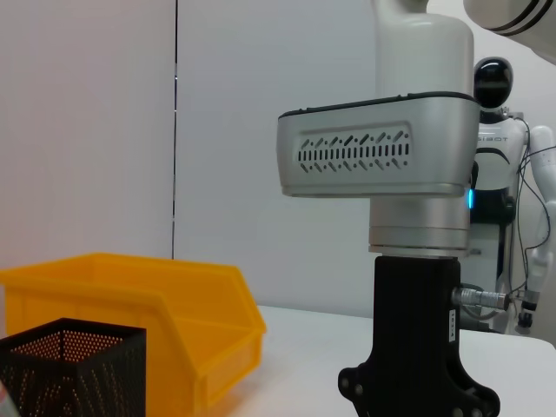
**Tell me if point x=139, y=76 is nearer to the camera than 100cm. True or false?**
True

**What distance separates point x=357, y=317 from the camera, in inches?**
32.2

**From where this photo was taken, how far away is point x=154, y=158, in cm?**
85.4

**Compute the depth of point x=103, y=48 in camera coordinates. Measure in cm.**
72.3

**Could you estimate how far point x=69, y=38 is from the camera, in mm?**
662

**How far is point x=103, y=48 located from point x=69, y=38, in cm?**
6.5

